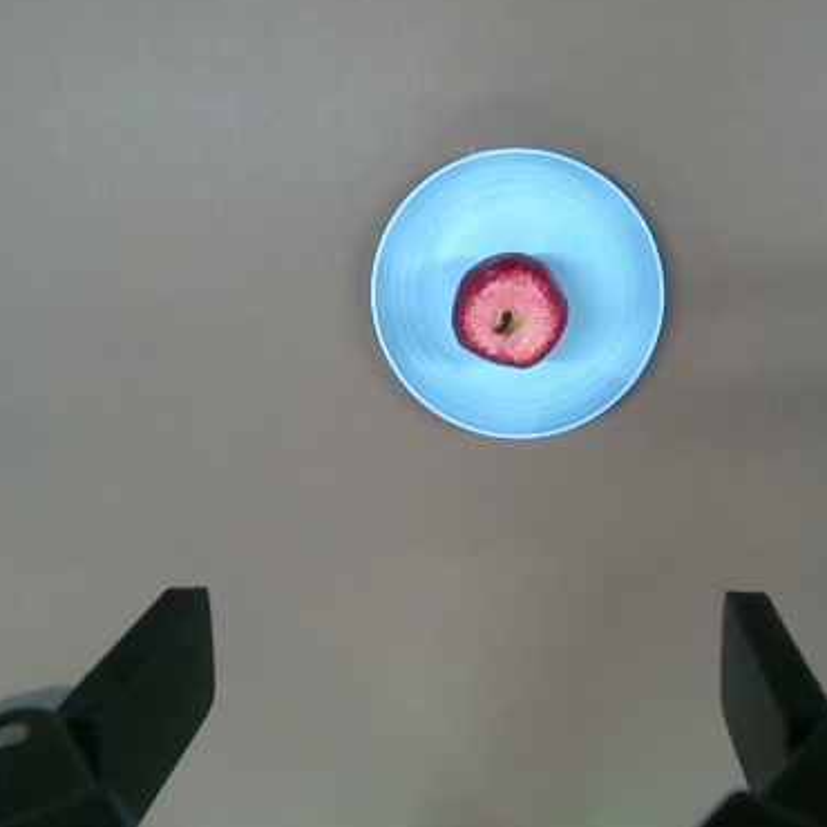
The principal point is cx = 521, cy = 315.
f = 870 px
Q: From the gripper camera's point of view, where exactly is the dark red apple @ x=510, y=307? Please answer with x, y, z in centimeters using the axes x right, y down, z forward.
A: -0.6, -0.5, 53.0
